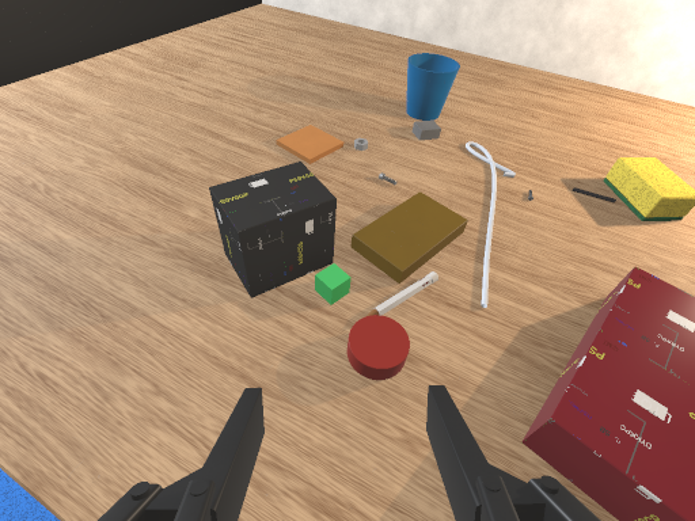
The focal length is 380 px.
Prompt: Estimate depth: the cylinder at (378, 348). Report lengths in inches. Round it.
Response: 13in.

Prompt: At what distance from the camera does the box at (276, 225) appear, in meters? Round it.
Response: 0.33m.

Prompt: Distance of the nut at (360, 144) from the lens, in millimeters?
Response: 577mm.

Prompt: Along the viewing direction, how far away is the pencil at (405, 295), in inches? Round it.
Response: 15in.

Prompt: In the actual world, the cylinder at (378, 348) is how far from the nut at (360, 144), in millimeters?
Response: 357mm.

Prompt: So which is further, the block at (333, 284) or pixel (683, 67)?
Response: Pixel (683, 67).

